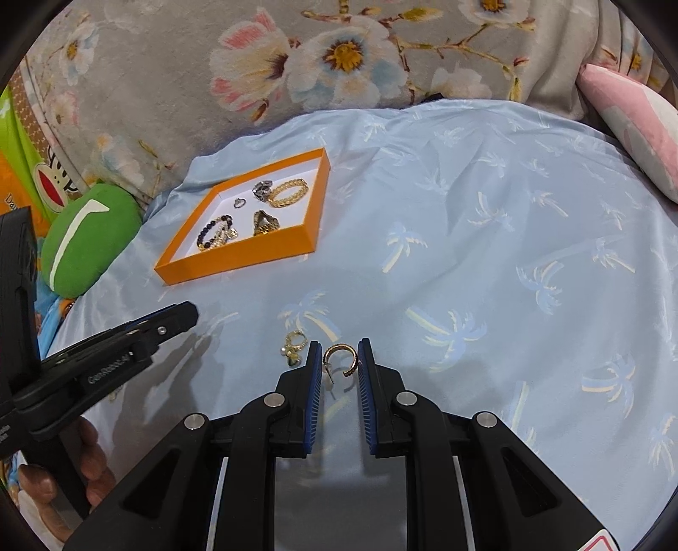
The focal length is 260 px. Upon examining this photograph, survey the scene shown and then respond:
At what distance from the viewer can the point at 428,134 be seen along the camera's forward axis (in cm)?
31.4

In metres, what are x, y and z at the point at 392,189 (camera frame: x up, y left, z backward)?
(0.105, -0.056, -0.269)

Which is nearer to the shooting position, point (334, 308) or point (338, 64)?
point (334, 308)

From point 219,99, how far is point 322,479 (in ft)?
1.912

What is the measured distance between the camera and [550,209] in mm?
190

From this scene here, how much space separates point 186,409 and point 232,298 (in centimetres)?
10.8

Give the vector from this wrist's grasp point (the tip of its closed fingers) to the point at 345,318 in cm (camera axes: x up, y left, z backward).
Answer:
(1.4, -0.2, -4.6)

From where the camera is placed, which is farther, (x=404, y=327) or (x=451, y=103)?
(x=451, y=103)

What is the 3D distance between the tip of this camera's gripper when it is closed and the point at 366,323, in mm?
43

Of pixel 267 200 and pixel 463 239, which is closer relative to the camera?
pixel 463 239

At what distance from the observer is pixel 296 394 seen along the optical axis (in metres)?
0.085

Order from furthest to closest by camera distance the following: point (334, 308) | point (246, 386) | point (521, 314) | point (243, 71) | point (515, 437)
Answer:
point (243, 71) > point (334, 308) > point (246, 386) > point (521, 314) > point (515, 437)

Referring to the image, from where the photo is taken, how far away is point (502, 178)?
0.226 meters

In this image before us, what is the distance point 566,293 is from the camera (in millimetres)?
132

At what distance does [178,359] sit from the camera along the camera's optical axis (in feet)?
0.624

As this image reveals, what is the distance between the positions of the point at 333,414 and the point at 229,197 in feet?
1.310

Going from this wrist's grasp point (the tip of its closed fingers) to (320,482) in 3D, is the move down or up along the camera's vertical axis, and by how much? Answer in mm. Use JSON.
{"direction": "down", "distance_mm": 64}

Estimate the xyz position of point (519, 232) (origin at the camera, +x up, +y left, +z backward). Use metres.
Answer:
(0.045, -0.150, -0.181)

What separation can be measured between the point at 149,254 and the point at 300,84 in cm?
40.9

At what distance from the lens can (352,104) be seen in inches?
16.30

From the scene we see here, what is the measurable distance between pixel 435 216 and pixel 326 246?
0.104 m

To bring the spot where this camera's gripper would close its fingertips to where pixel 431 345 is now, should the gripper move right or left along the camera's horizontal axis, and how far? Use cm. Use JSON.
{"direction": "right", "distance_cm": 5.1}

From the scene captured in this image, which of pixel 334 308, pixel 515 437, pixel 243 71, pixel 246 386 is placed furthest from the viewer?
pixel 243 71

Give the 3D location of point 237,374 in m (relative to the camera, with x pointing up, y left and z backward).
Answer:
(-0.063, 0.072, -0.166)

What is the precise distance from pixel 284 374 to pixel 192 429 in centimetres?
4.4

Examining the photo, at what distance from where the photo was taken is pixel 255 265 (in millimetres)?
249

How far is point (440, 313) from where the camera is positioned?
155 mm
